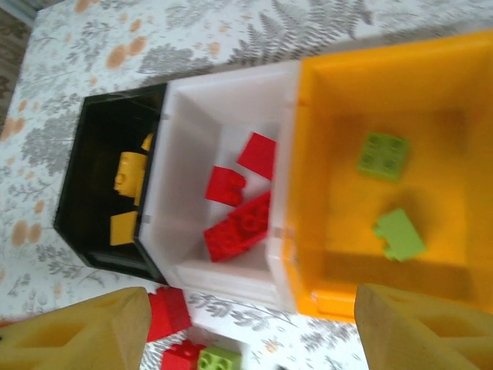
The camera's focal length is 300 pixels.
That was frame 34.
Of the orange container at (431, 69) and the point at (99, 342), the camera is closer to the point at (99, 342).
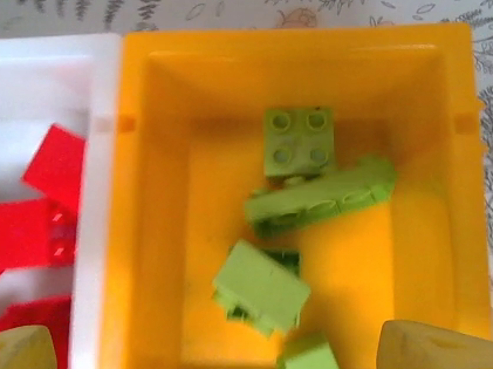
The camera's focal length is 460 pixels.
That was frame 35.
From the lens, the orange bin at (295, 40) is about 15.7 cm away.
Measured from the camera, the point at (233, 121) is 22.8 cm away.
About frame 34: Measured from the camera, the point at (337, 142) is 26.3 cm away.
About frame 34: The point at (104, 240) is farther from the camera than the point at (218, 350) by 7.0 cm.
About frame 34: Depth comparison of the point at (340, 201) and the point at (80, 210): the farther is the point at (80, 210).
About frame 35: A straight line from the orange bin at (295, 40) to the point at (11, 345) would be 12.5 cm long.
